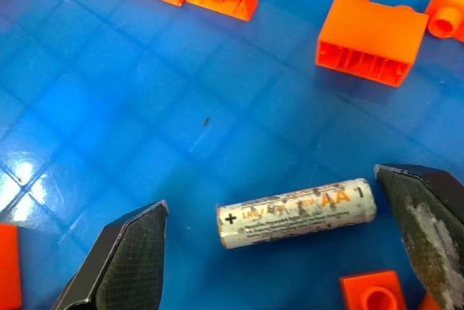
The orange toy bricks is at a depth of 10.5 centimetres.
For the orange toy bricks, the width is 3.1 centimetres.
